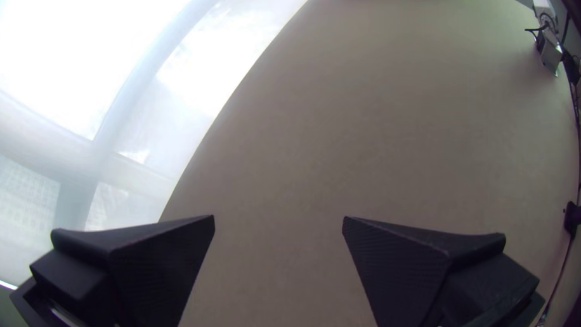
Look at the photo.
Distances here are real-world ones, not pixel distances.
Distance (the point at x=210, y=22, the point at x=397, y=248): 611 mm
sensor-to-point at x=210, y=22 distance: 460 mm
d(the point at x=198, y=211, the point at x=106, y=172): 294 mm
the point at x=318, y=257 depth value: 276 mm
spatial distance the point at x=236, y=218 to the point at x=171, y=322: 304 mm
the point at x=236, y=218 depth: 356 mm
